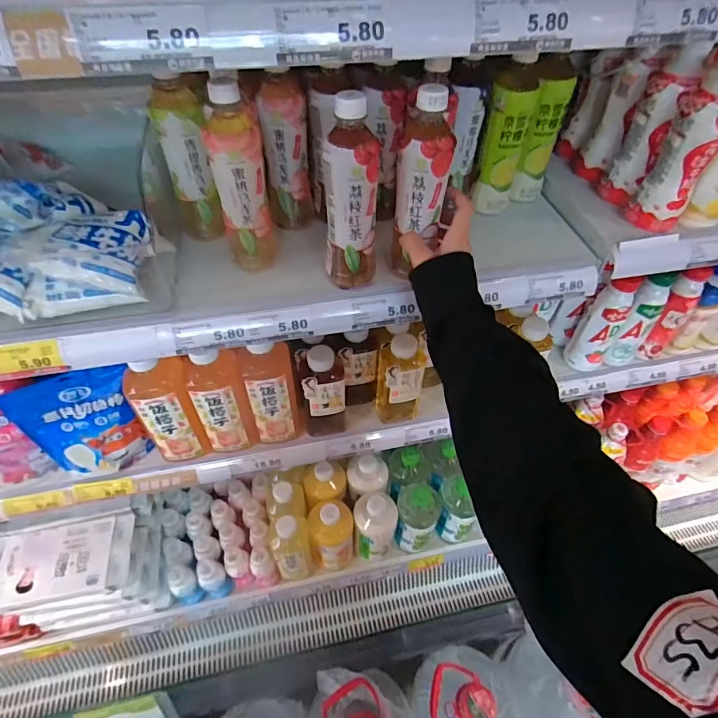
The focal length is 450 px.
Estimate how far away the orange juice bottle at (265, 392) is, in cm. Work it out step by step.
Endpoints: (262, 341), (279, 442)
Real span ≈ 16.3 cm
Apparent span = sqrt((279 - 262)^2 + (442 - 341)^2) = 102 px
Distance = focal length * real span / apparent span = 450 * 16.3 / 102 = 71.9 cm
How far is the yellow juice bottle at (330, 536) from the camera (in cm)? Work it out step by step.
Endpoints: (326, 502), (338, 570)
Real span ≈ 15.3 cm
Apparent span = sqrt((338 - 326)^2 + (570 - 502)^2) = 69 px
Distance = focal length * real span / apparent span = 450 * 15.3 / 69 = 99.8 cm
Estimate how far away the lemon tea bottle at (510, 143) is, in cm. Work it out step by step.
Endpoints: (524, 51), (491, 214)
Real span ≈ 23.1 cm
Apparent span = sqrt((524 - 491)^2 + (214 - 51)^2) = 166 px
Distance = focal length * real span / apparent span = 450 * 23.1 / 166 = 62.6 cm
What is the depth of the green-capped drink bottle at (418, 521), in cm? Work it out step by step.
Endpoints: (419, 482), (416, 552)
Real span ≈ 16.0 cm
Apparent span = sqrt((419 - 416)^2 + (552 - 482)^2) = 70 px
Distance = focal length * real span / apparent span = 450 * 16.0 / 70 = 102.9 cm
